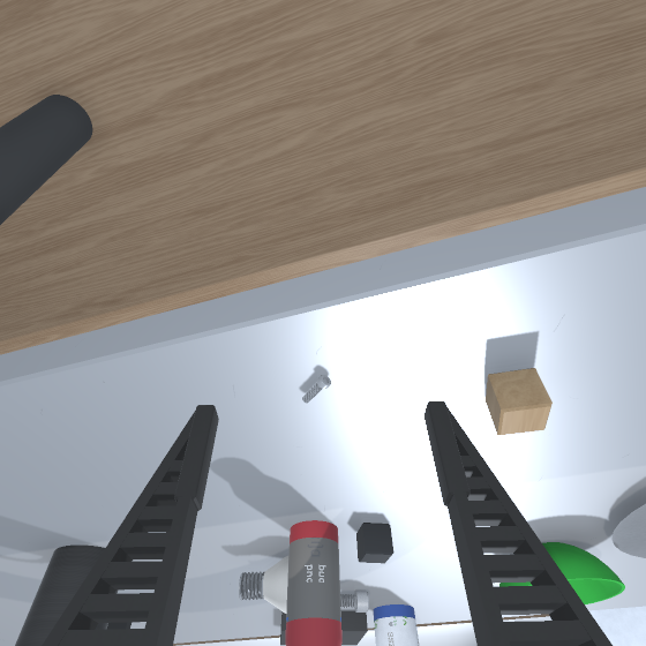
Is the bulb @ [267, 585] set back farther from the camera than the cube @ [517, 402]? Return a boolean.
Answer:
True
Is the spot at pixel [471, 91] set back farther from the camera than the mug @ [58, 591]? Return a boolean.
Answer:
True
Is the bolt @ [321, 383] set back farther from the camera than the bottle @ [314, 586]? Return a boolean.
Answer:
False
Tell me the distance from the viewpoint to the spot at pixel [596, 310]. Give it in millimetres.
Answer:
Roughly 210 millimetres.
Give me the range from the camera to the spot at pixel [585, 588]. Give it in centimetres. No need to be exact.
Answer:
Roughly 46 centimetres.
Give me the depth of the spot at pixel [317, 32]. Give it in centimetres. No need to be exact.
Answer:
Roughly 69 centimetres.
